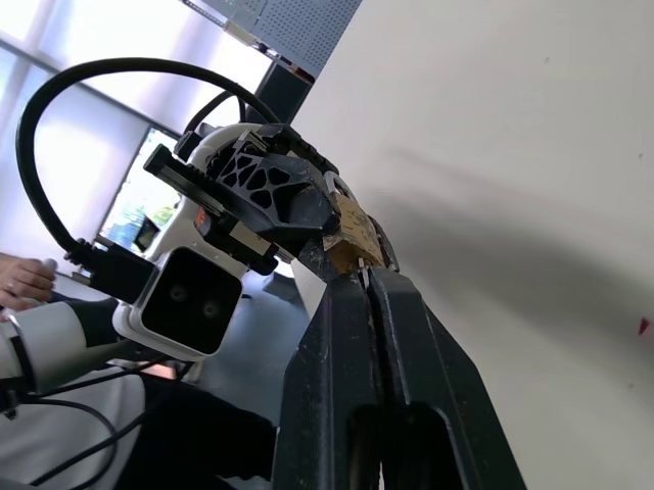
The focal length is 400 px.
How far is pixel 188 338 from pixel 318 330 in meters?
0.126

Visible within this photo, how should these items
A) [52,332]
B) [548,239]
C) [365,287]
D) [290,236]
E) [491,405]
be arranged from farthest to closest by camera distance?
[52,332] > [548,239] > [290,236] > [365,287] > [491,405]

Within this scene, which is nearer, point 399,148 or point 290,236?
point 290,236

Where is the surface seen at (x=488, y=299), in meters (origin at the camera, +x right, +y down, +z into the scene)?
(0.088, 0.029, 0.212)

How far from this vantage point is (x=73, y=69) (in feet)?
0.526

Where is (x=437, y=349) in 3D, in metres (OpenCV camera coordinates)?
(0.019, 0.017, 0.066)

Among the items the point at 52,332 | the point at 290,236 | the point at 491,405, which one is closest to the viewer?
the point at 491,405

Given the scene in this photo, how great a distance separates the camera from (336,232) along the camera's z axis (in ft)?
0.351

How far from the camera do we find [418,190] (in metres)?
0.302

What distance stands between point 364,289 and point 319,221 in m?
0.031

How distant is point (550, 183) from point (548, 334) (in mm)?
79

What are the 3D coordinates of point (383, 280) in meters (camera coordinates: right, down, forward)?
(0.012, 0.007, 0.082)

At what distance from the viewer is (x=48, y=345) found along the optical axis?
28.6 cm

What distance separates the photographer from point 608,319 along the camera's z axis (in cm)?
16.0

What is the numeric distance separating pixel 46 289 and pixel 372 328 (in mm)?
886

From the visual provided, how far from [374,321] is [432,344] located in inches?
0.44

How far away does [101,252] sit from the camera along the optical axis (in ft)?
0.586

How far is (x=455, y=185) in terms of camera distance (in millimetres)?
269

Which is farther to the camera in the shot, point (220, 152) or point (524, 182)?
point (524, 182)

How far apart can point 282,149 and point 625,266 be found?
5.88 inches

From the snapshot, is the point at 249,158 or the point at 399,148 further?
the point at 399,148

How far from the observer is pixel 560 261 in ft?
0.611

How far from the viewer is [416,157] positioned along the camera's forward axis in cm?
32.3
